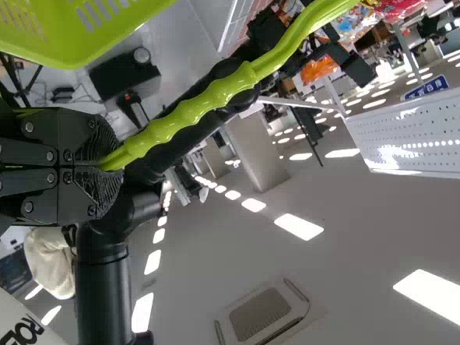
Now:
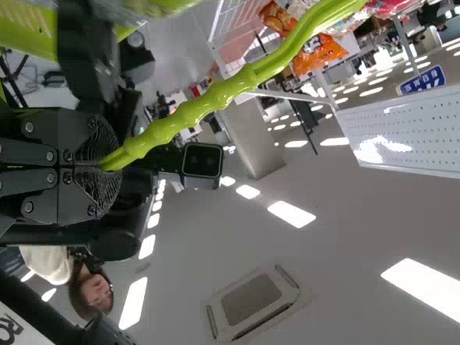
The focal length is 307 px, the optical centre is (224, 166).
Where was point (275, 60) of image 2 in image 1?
moved
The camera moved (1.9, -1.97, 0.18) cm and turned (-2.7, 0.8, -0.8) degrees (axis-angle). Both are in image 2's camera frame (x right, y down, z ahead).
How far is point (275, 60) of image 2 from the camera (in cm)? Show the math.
Match in image 1: it moved, so can't triangulate
Depth by eye ≈ 14.5 cm
